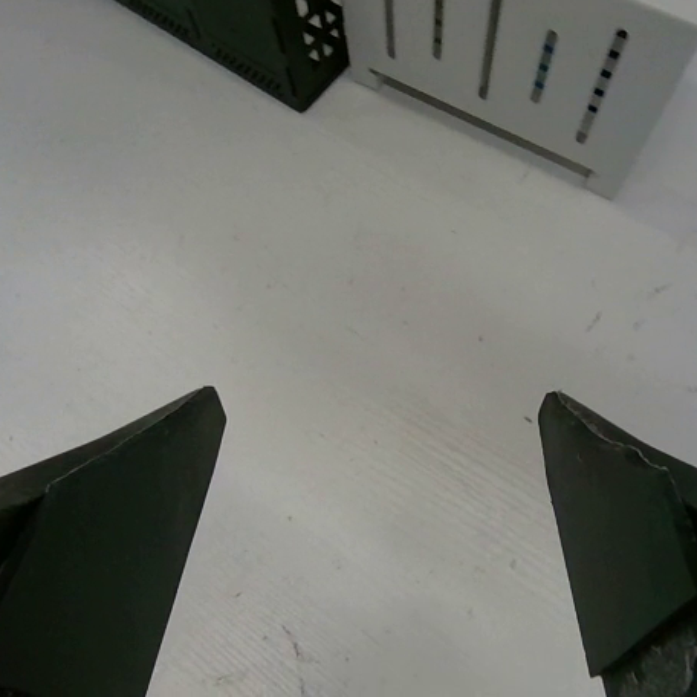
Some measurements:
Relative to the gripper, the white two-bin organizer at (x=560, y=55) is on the right.
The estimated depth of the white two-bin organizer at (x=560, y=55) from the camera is 11in.
